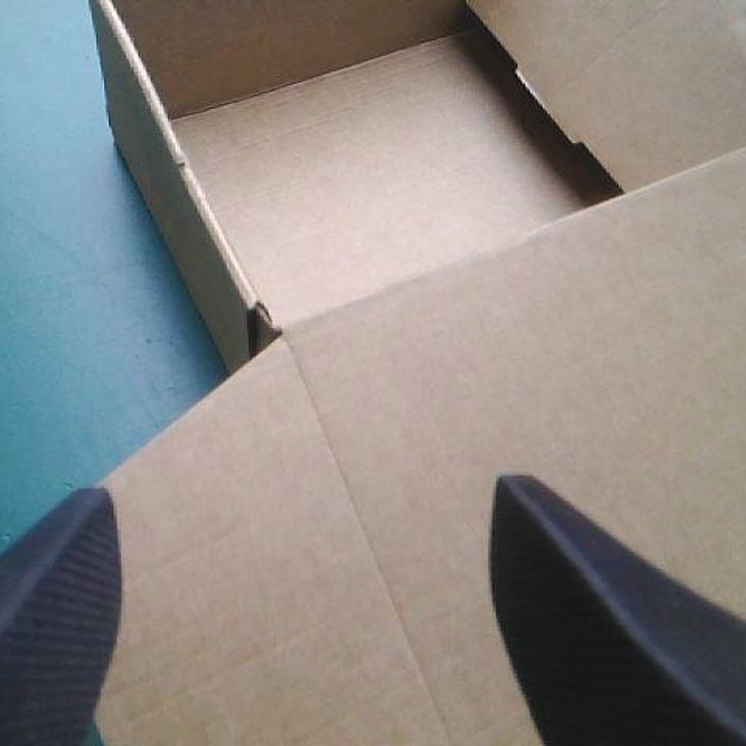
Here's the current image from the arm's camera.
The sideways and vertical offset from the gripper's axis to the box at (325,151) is 1.7 cm right and 1.7 cm up.
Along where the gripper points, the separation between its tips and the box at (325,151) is 32.5 cm.
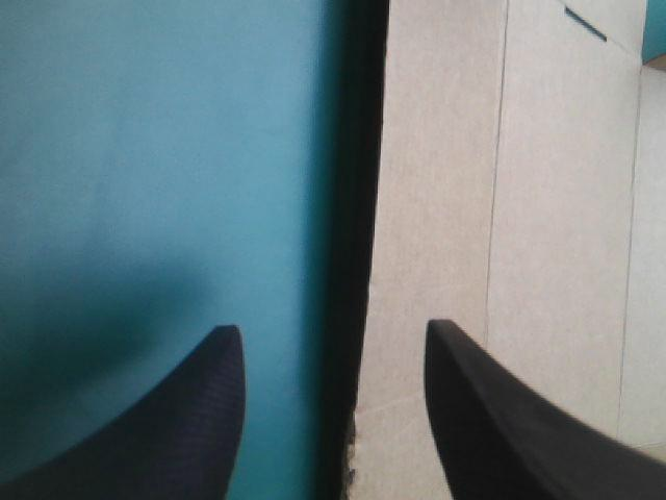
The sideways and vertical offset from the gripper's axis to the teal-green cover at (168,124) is 4.5 cm left and 4.8 cm up.
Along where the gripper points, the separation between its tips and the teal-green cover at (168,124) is 3.9 cm.
